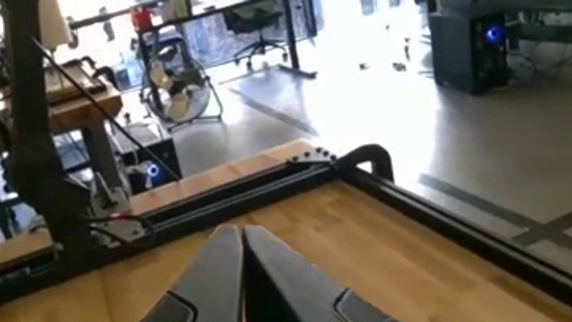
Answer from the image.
1. quick check: the point at x=216, y=119 or the point at x=534, y=184 closer to cam? Tell me briefly.
That's the point at x=534, y=184.
2. distance the point at x=225, y=303 and the point at x=305, y=32
I need it in m. Tell me briefly.
Approximately 5.03 m.
3. Please compute the straight-line distance between the point at x=216, y=119 and the point at x=431, y=111. I need it in m. Tell me briefly.
Around 1.55 m.
4. Is the point at x=225, y=303 at a shallower depth than the point at x=140, y=23?
Yep.
